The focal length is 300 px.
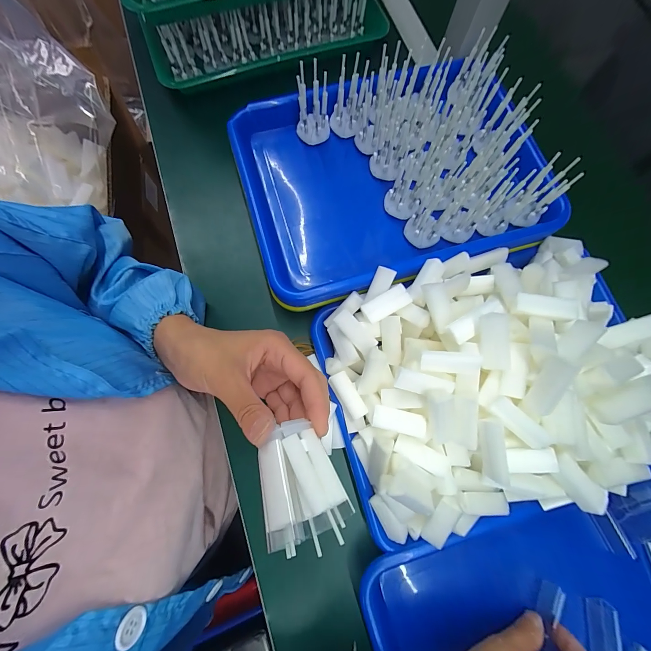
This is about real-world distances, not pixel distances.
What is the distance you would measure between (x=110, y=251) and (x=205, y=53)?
322 mm

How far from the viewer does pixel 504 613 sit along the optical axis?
11.01 inches

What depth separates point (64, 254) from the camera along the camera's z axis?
9.80 inches

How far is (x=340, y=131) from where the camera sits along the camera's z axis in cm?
36.6

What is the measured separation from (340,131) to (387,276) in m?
0.210

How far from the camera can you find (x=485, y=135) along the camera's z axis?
0.349 meters

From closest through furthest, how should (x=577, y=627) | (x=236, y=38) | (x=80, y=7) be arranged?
1. (x=577, y=627)
2. (x=236, y=38)
3. (x=80, y=7)

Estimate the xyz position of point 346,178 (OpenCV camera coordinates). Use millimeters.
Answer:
(26, -176, 359)

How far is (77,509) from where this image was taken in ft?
0.586

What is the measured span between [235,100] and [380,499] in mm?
565

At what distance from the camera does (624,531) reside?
0.947ft

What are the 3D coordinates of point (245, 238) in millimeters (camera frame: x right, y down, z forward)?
(-191, -207, 710)

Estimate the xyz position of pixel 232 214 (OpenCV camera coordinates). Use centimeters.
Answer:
(-21.1, -25.0, 67.5)

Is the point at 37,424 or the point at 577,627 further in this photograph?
the point at 577,627

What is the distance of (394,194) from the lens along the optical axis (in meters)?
0.329

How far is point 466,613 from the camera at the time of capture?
11.38 inches

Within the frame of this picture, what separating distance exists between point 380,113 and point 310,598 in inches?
19.59

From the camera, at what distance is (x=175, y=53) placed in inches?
15.89

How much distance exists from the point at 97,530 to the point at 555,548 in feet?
1.257

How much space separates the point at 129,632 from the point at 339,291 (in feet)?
0.942

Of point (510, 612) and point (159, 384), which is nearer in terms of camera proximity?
point (159, 384)

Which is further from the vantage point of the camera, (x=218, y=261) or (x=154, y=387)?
(x=218, y=261)

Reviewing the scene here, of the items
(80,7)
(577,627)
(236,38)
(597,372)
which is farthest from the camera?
(80,7)
